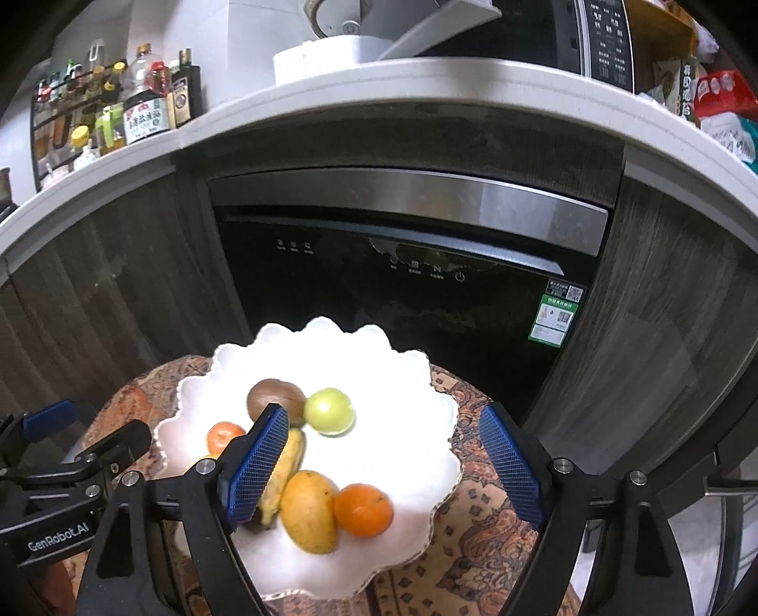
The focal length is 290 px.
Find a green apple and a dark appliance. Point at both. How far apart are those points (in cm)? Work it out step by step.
Green apple: at (329, 410), depth ≈ 26.2 cm
Dark appliance: at (403, 285), depth ≈ 36.9 cm
Difference in the image plane ≈ 15.1 cm
Depth difference = 36.9 − 26.2 = 10.7 cm
Distance = √(difference in the image plane² + depth difference²) = √(15.1² + 10.7²) = 18.5 cm
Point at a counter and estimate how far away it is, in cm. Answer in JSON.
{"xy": [427, 90], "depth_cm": 18.9}
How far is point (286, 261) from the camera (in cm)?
44.1
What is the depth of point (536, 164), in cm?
21.1
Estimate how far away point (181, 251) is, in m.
0.453
